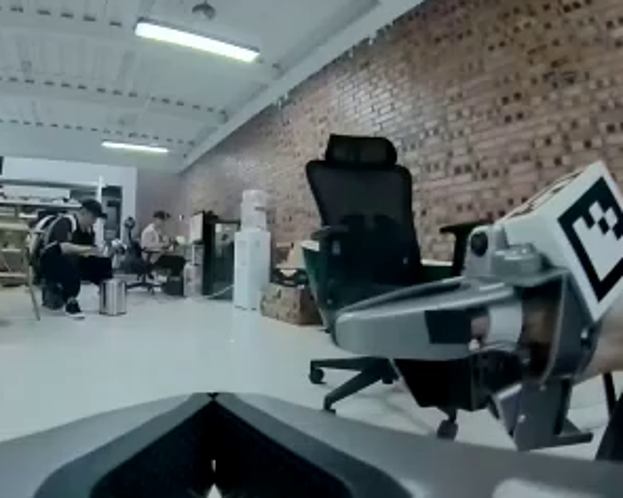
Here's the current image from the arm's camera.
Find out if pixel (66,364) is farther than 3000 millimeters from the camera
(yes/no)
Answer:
no
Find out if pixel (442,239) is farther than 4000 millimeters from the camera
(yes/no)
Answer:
no
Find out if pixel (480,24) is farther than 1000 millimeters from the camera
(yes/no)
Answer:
yes
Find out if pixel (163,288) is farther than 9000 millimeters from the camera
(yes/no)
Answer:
no
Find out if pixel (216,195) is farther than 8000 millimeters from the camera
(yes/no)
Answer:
no
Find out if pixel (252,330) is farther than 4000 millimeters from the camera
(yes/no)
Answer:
no
